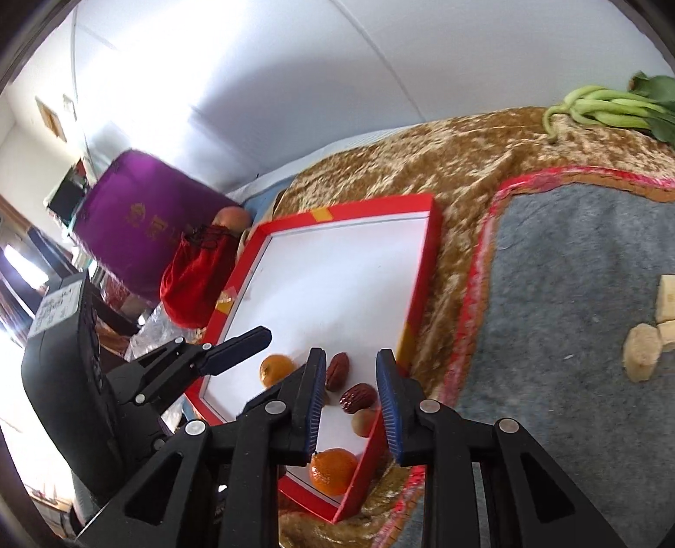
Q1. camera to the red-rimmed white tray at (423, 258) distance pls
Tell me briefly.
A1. I'd say 7.2 inches.

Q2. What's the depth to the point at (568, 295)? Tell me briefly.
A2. Roughly 4.8 inches from the viewpoint.

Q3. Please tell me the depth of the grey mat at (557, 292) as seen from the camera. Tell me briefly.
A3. Close to 5.1 inches.

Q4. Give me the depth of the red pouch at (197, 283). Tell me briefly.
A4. Its depth is about 13.7 inches.

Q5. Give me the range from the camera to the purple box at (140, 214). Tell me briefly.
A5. Roughly 15.1 inches from the viewpoint.

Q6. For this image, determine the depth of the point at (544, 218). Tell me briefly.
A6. 5.6 inches, roughly.

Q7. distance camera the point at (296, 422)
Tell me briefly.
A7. Close to 2.8 inches.

